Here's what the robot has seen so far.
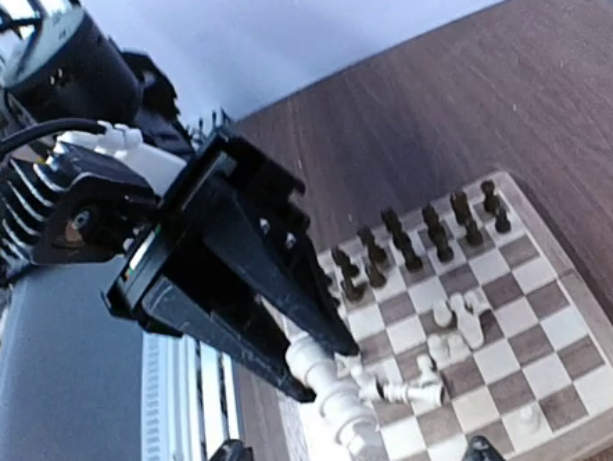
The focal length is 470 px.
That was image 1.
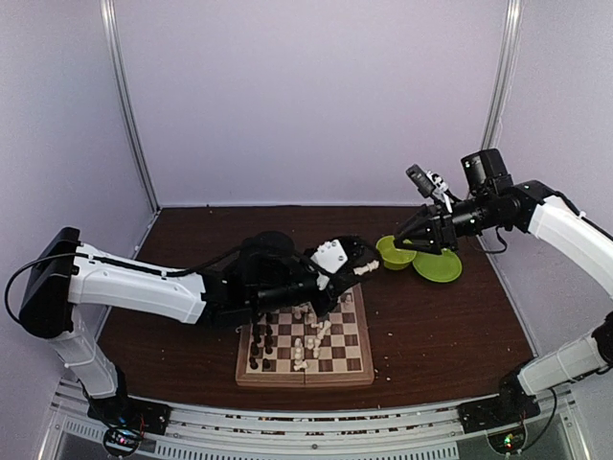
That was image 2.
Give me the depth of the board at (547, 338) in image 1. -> 33.5 centimetres.
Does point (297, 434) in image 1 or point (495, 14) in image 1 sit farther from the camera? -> Point (495, 14) in image 1.
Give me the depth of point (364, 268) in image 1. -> 46.1 centimetres.
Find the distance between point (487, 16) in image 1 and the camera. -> 69.0 centimetres.
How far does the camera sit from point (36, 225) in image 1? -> 12.1 centimetres.
